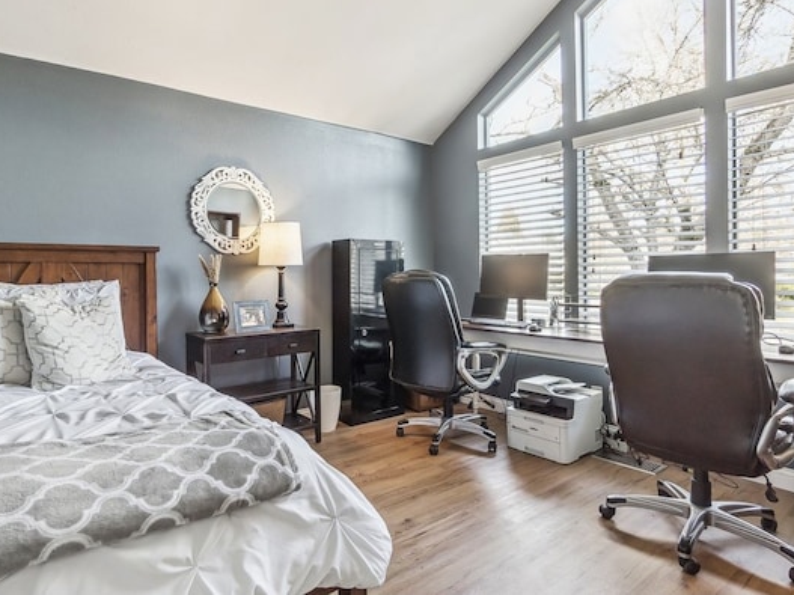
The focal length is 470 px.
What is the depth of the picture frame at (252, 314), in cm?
328.7
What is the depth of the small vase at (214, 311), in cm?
306.6
